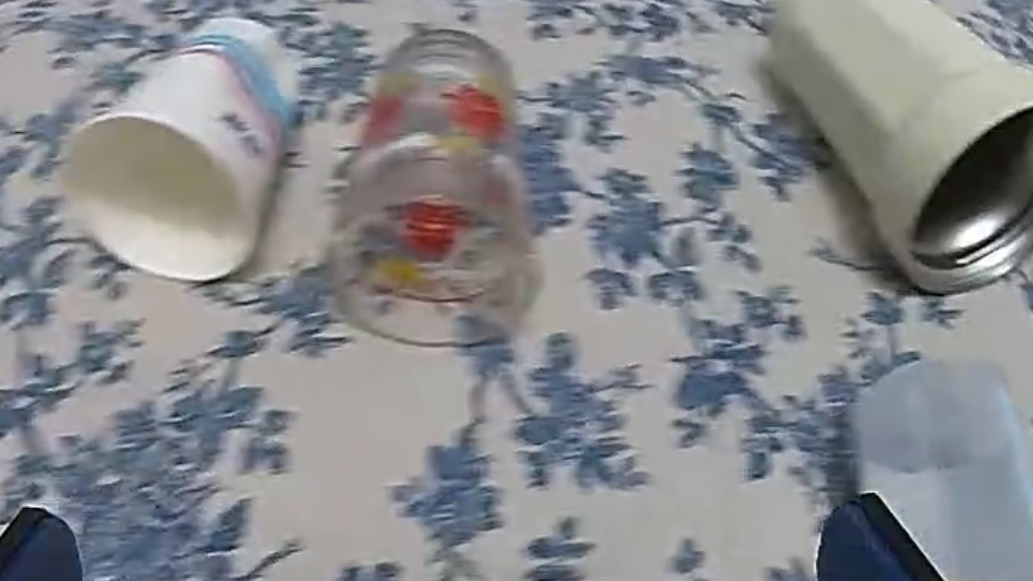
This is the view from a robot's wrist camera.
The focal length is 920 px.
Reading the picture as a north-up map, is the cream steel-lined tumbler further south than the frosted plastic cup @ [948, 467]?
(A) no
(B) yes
A
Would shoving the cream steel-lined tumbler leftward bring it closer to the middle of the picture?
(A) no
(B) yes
B
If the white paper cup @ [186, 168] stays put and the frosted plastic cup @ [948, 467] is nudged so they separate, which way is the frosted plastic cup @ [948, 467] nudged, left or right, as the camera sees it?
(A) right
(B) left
A
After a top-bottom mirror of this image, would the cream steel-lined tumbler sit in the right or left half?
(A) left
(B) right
B
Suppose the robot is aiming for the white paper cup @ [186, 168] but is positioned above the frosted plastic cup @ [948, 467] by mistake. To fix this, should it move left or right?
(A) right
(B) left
B
